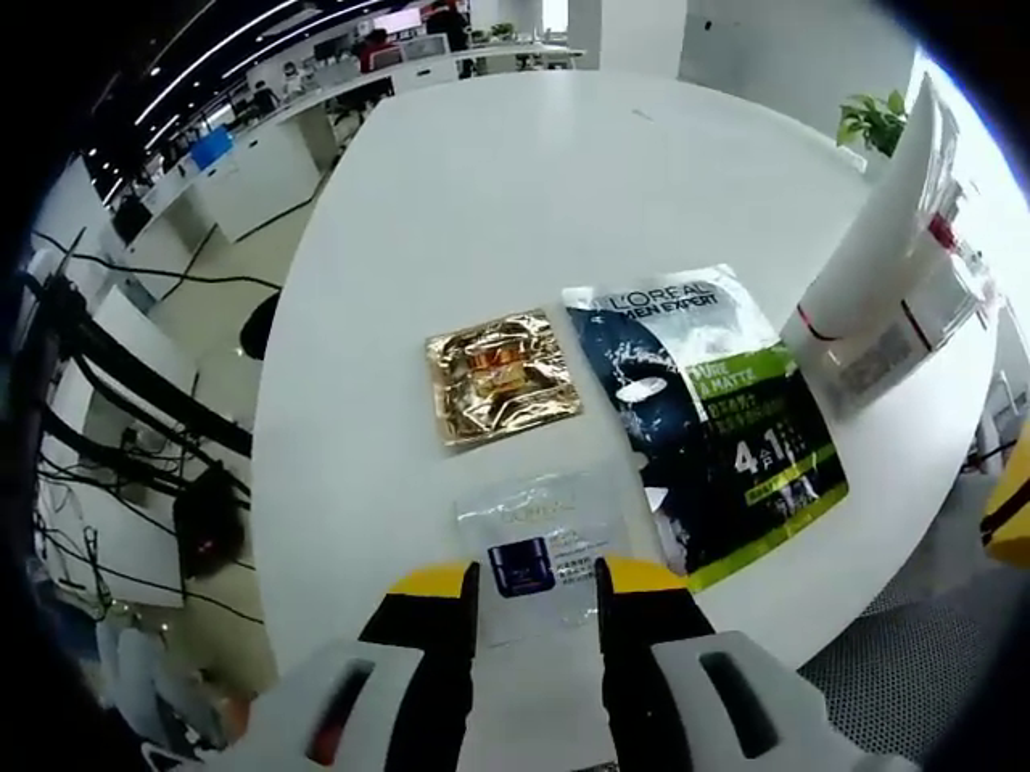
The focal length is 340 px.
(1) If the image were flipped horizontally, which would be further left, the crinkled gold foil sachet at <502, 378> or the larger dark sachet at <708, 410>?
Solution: The larger dark sachet
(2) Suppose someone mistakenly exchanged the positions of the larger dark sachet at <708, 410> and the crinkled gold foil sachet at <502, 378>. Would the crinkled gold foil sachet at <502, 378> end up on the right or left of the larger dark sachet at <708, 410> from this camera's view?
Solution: Right
